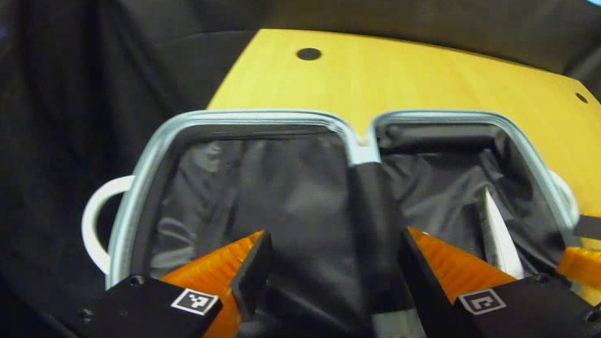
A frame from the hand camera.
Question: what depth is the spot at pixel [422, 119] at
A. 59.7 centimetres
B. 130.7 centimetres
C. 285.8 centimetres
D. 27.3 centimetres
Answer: D. 27.3 centimetres

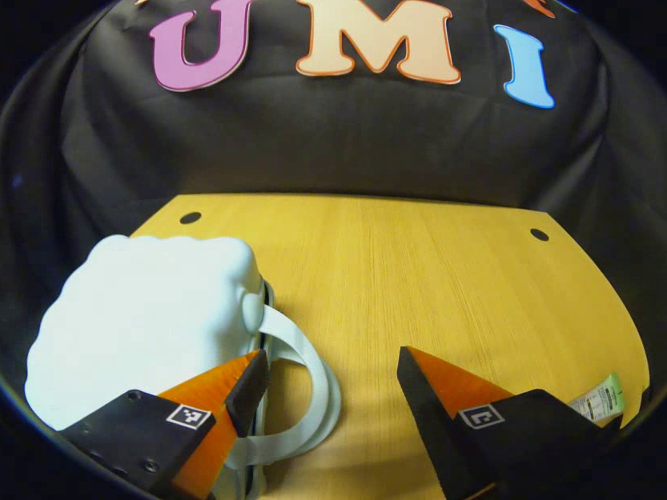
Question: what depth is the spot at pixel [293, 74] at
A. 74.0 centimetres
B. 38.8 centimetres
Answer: B. 38.8 centimetres

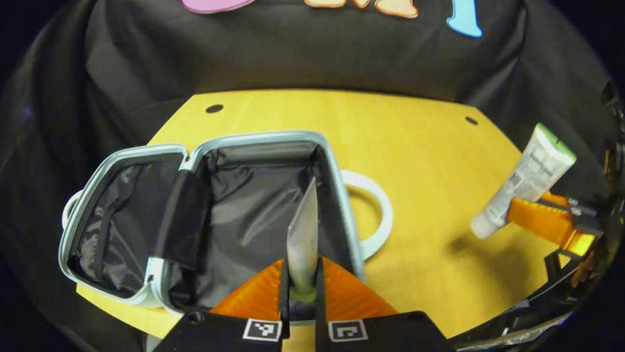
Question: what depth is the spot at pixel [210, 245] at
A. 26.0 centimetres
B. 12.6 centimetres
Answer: A. 26.0 centimetres

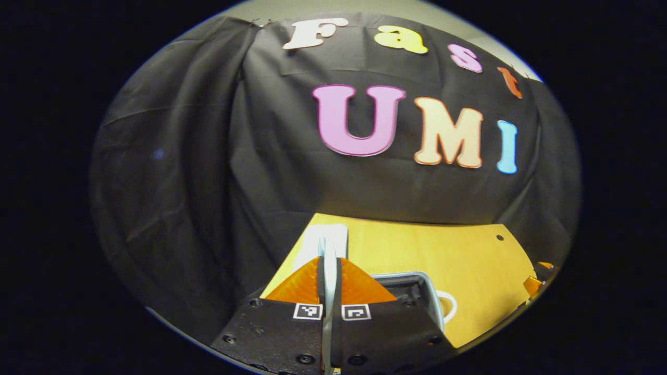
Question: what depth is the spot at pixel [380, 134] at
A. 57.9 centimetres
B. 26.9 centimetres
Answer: A. 57.9 centimetres

